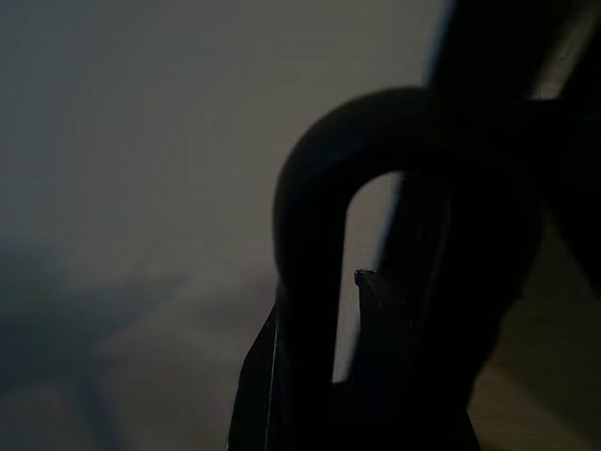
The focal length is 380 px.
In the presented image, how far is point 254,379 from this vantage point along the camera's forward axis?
0.237ft

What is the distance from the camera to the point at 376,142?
11.5 cm

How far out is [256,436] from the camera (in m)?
0.065

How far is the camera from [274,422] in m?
0.066

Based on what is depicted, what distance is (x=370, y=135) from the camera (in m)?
0.121

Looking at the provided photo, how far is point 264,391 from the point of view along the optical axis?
69 millimetres

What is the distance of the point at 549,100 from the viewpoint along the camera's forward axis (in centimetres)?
12.6

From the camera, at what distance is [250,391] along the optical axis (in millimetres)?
70
